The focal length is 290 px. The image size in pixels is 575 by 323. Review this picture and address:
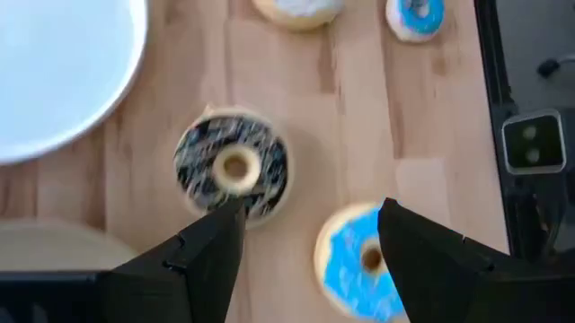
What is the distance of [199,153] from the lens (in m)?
0.193

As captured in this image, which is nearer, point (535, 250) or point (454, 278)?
point (454, 278)

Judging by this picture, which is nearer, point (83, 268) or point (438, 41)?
point (83, 268)

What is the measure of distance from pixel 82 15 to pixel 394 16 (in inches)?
9.54

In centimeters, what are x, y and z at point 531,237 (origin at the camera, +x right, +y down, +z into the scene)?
(20.0, 6.1, 23.8)

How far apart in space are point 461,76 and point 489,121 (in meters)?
0.047

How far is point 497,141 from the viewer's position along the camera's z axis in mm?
250

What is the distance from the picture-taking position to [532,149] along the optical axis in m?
0.223

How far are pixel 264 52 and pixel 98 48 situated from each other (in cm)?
12.2

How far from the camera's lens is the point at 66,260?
0.624 ft

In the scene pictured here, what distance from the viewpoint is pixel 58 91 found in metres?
0.203

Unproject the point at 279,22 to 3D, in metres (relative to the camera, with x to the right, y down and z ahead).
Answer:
(-0.008, -0.107, 0.220)

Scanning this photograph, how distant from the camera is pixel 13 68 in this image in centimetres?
20.2

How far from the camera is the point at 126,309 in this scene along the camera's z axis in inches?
1.54

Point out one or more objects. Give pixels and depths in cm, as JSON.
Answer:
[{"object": "white plate", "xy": [54, 73], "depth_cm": 20.5}, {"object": "blue-iced donut", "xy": [360, 268], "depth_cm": 20.0}, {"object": "chocolate-iced donut", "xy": [232, 168], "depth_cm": 19.8}]

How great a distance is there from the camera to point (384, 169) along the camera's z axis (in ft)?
0.783

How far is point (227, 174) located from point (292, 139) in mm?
61
